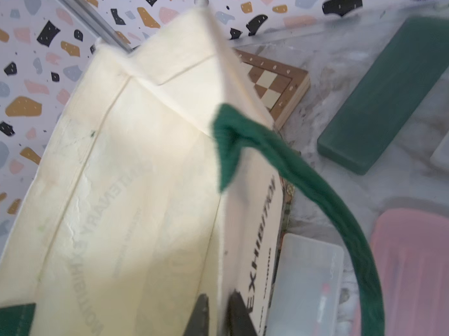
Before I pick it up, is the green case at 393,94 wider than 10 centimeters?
No.

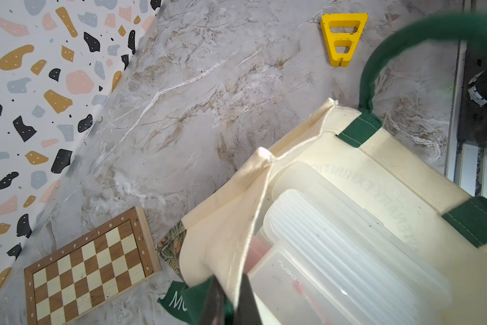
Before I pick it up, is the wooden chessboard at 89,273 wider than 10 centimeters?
Yes.

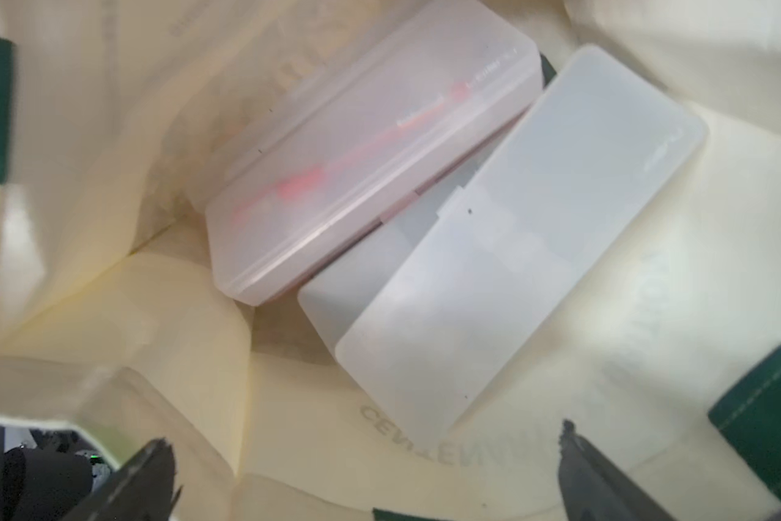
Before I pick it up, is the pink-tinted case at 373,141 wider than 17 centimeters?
No.

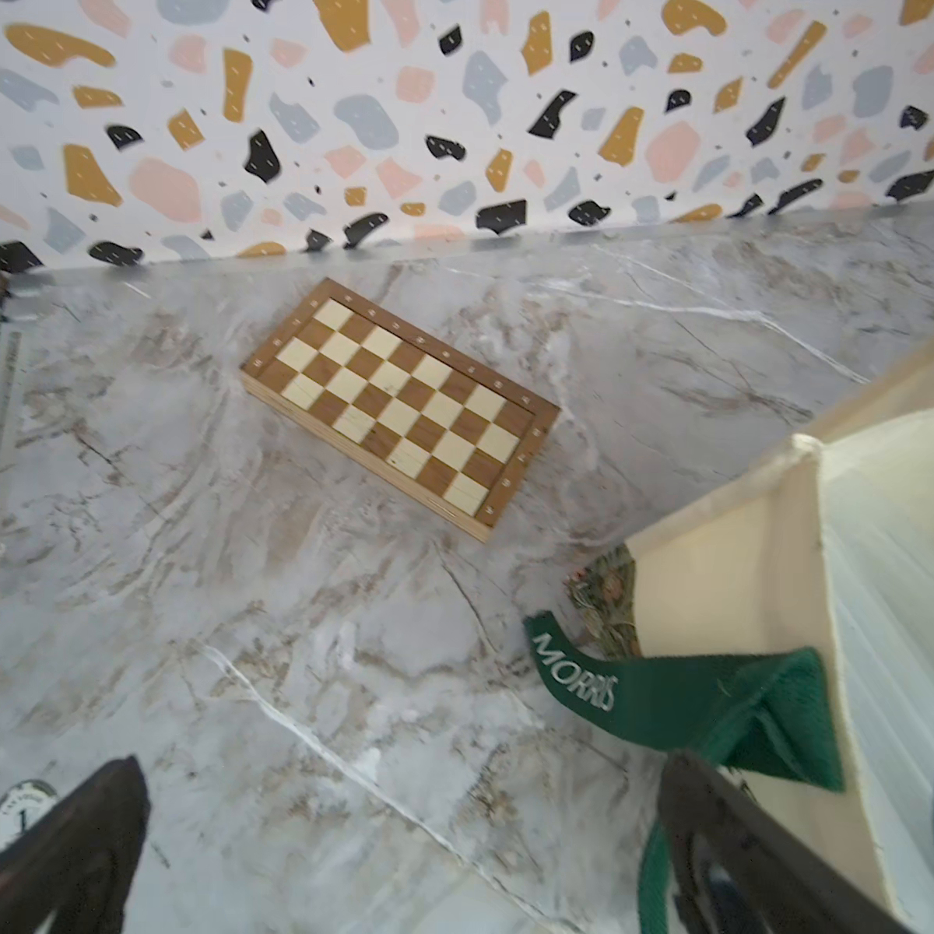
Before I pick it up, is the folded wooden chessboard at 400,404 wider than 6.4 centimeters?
Yes.

